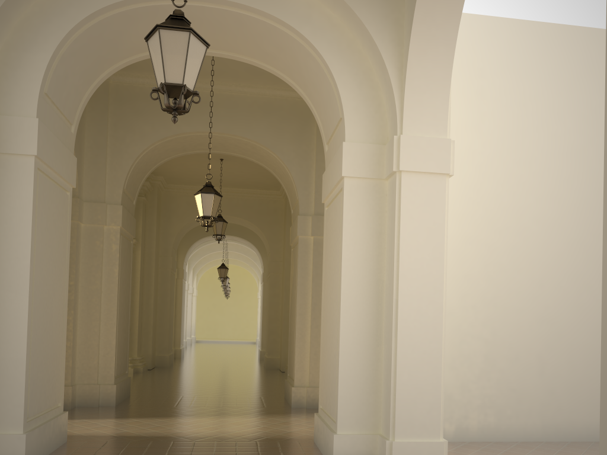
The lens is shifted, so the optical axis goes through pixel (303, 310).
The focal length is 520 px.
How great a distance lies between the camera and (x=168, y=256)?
1880 centimetres

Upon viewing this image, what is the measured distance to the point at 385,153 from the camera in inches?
252

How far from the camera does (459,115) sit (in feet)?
26.6

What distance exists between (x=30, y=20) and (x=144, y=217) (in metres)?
11.8

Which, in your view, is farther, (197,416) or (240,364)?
(240,364)

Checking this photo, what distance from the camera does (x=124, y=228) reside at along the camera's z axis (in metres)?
10.6

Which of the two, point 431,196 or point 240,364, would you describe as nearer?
point 431,196

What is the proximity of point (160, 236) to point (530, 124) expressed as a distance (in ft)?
45.0

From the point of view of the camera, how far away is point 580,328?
830cm

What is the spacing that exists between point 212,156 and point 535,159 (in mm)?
9743

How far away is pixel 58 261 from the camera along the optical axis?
22.4ft

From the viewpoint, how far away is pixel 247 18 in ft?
21.4

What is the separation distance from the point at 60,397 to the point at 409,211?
207 inches

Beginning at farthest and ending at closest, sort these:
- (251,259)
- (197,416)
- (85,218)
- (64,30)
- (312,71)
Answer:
(251,259)
(85,218)
(197,416)
(312,71)
(64,30)

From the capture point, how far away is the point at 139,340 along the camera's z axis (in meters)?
17.1

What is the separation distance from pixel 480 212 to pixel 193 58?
5.48m

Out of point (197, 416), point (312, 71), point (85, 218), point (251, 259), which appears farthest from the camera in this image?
point (251, 259)

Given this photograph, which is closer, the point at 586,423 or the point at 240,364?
the point at 586,423

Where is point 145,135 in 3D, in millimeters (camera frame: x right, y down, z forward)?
(-3187, -3519, 10474)

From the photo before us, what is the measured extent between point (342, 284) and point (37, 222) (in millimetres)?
3671

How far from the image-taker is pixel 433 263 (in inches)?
240

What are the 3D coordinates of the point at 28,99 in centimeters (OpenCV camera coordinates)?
(-314, -240, 592)

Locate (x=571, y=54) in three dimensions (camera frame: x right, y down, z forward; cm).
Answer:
(432, -412, 837)
